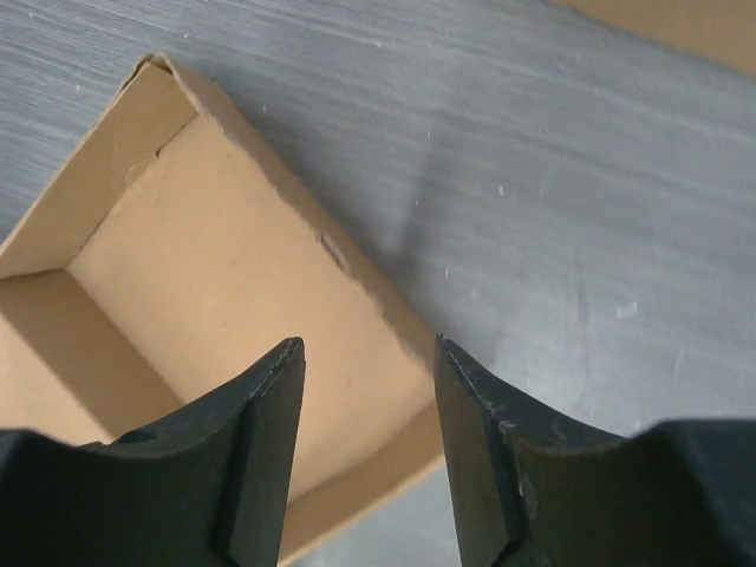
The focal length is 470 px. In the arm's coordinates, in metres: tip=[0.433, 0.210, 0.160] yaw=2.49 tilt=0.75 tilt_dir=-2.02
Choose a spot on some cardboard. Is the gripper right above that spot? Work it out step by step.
Cardboard: pixel (174, 253)
Going straight down, the gripper lands at: (411, 284)
Offset right in the picture ~ -0.165 m
Offset up in the picture ~ 0.018 m
Picture right, in the arm's axes = (cos(yaw), sin(yaw)) = (cos(2.49), sin(2.49)) = (-0.795, 0.606)
Picture up, in the arm's axes = (-sin(yaw), cos(yaw)) = (-0.606, -0.795)
Move = offset right * picture right + offset up * picture up = -0.165 * (-0.795, 0.606) + 0.018 * (-0.606, -0.795) = (0.120, -0.114) m
Goal = tip + move = (0.433, 0.210) + (0.120, -0.114) = (0.553, 0.096) m
Distance to move = sqrt(0.120**2 + (-0.114)**2) = 0.166 m
Lined up (within 0.02 m)? 0.166 >= 0.02, so no
